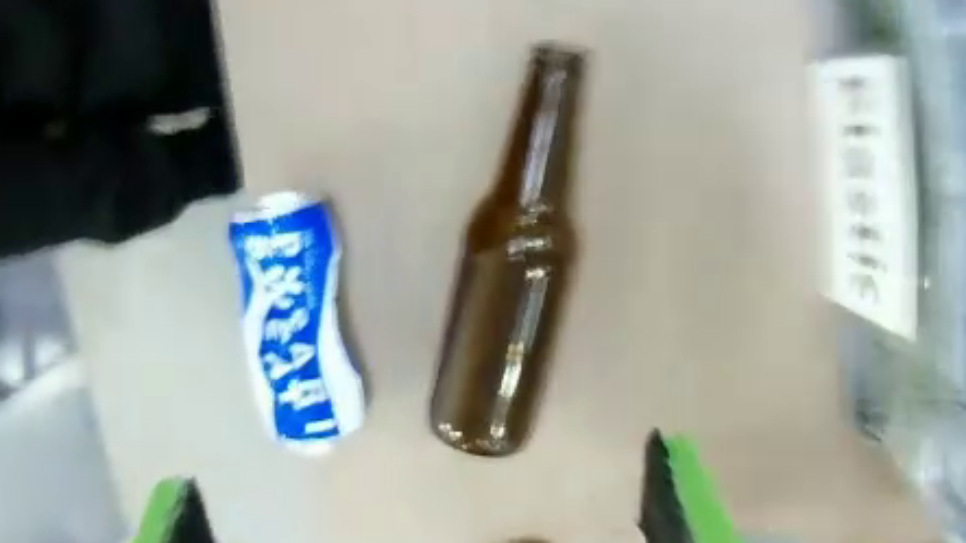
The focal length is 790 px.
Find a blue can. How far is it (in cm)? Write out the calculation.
Location: (308, 387)
Endpoints: (242, 330), (337, 315)
Span in pixels = sqrt((337 - 242)**2 + (330 - 315)**2) = 96 px
Physical span ~ 5.0 cm
Depth = focal length * physical span / span in pixels = 790 * 5.0 / 96 = 41.1 cm
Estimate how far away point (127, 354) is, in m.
1.655
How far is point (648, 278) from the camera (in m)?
0.367
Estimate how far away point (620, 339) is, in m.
0.378
